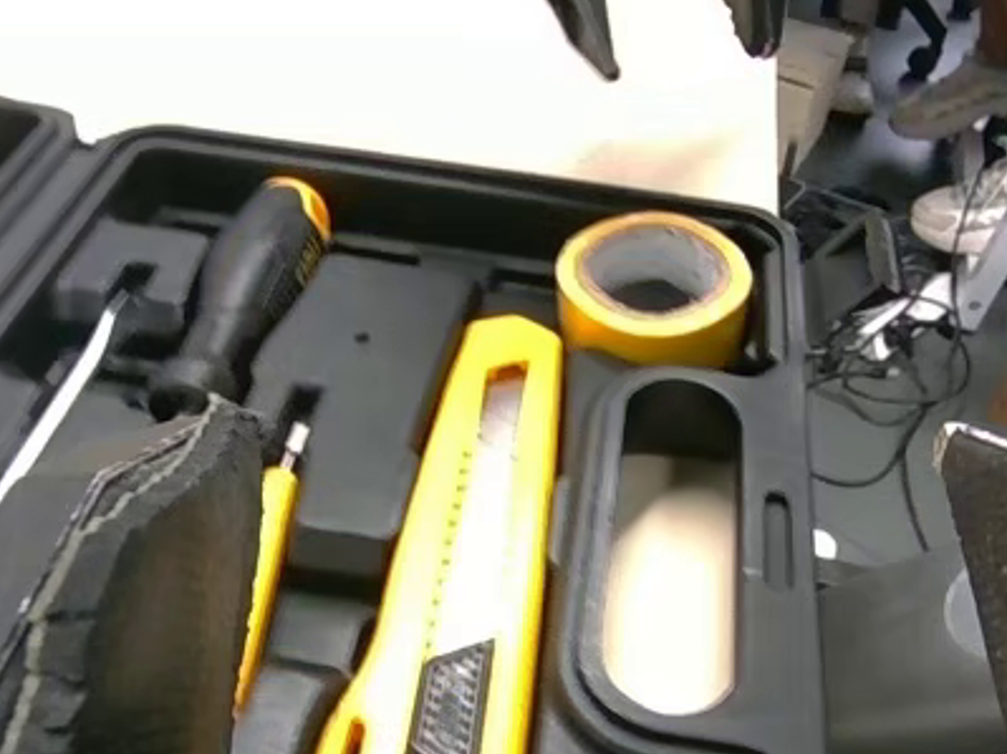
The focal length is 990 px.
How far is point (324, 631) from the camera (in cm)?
19.2
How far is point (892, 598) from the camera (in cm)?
42.8
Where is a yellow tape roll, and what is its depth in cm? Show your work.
Position in the image: (652, 281)
Opposite edges: (555, 281), (749, 294)
Size in pixels = sqrt((749 - 555)**2 + (294 - 281)**2) = 194 px
True size ~ 4.4 cm
Depth = focal length * true size / size in pixels = 990 * 4.4 / 194 = 22.5 cm
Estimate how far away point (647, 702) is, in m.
0.19
